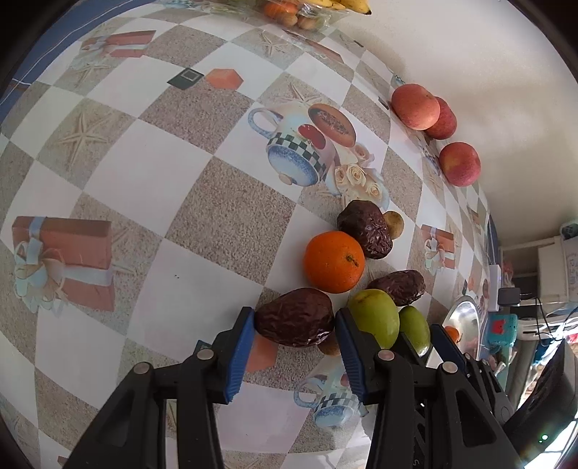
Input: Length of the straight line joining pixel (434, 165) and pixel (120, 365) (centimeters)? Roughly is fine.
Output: 41 cm
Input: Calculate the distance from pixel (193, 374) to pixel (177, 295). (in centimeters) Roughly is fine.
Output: 6 cm
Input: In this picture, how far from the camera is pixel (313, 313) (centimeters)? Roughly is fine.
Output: 11 cm
